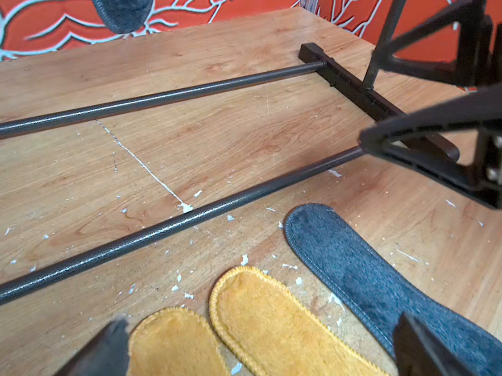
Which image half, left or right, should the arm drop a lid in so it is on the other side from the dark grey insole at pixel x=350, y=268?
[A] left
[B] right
[A]
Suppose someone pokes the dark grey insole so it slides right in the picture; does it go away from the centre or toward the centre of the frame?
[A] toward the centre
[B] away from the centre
[B]
